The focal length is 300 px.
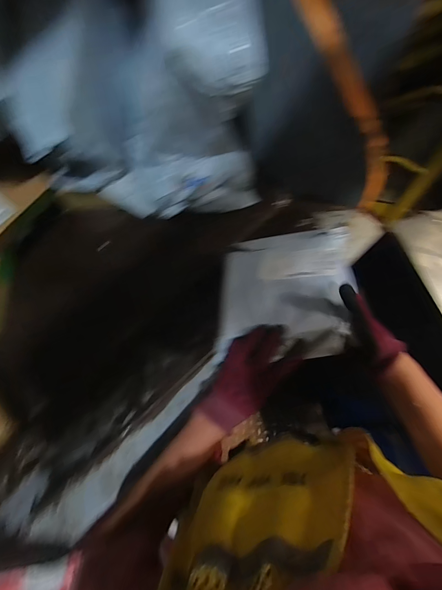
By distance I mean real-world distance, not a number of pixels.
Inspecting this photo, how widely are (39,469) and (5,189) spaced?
523 mm

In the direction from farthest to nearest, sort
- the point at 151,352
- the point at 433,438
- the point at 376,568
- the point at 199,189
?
the point at 199,189 → the point at 151,352 → the point at 433,438 → the point at 376,568

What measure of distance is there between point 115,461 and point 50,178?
0.559 meters

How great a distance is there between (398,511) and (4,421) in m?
0.632

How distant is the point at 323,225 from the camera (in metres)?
0.680

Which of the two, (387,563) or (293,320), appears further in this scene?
(293,320)

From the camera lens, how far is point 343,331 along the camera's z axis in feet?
1.351

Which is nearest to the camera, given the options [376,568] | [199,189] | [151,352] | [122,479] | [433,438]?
[376,568]

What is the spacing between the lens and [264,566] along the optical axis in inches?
8.38

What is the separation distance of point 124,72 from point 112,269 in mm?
410

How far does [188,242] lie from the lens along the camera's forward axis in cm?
75.6

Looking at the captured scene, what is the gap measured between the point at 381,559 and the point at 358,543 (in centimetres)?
1.7

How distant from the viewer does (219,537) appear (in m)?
0.251

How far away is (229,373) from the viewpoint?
42.9cm

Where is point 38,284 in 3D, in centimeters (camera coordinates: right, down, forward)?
(-40.5, -2.4, 65.7)

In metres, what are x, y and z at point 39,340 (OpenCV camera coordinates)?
(-0.382, 0.096, 0.621)

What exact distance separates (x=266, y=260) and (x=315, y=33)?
0.408 metres

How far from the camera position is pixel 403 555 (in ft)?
0.695

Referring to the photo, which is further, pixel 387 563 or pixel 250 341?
pixel 250 341

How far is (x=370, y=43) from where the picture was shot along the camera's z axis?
109.2 cm

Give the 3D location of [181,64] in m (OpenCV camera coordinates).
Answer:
(-0.054, -0.319, 0.409)

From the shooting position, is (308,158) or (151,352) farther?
(308,158)

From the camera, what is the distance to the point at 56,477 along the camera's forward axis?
48.2cm
